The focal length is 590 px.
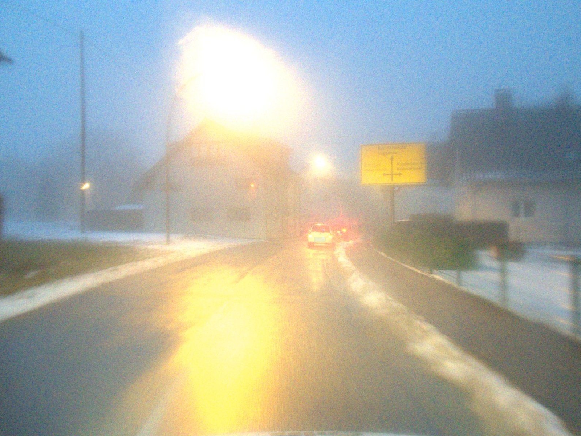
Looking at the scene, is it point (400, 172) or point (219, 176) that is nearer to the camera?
point (400, 172)

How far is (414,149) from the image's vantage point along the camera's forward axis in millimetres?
24908

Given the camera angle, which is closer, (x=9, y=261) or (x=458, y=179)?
(x=9, y=261)

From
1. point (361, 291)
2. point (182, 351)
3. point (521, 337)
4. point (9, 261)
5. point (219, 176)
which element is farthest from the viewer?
point (219, 176)

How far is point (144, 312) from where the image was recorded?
9.57 m

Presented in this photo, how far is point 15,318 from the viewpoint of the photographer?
343 inches

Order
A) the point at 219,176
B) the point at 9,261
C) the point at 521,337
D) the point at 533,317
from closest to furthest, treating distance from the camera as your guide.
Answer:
the point at 521,337, the point at 533,317, the point at 9,261, the point at 219,176

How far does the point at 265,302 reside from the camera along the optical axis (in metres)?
10.6

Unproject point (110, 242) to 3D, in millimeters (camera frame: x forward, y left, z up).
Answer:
(25356, 7777, -1016)

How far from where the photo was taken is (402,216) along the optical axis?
25102 mm

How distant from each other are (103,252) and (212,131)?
32485 millimetres

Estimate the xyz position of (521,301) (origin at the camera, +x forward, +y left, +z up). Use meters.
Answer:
(9.34, -3.67, -1.26)

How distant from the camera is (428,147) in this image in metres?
24.8

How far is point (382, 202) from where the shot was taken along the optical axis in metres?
25.2

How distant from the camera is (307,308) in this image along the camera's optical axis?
33.2 ft

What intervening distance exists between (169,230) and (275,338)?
46096mm

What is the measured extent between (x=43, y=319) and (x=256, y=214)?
1665 inches

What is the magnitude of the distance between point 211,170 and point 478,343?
45786 mm

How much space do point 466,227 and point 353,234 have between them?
769 centimetres

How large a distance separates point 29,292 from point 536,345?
831cm

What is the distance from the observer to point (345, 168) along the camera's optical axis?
1003 inches

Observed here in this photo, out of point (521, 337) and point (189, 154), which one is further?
point (189, 154)

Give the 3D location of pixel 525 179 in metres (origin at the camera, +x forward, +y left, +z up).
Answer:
(35.36, -14.16, 2.23)
